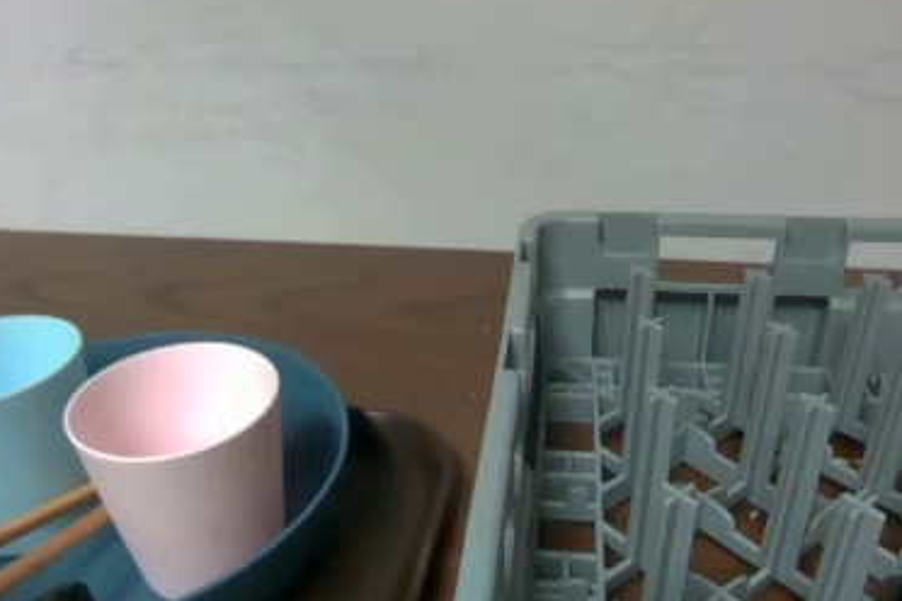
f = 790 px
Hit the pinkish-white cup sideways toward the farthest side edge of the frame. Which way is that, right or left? right
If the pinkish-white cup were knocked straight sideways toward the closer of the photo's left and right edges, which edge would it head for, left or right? left
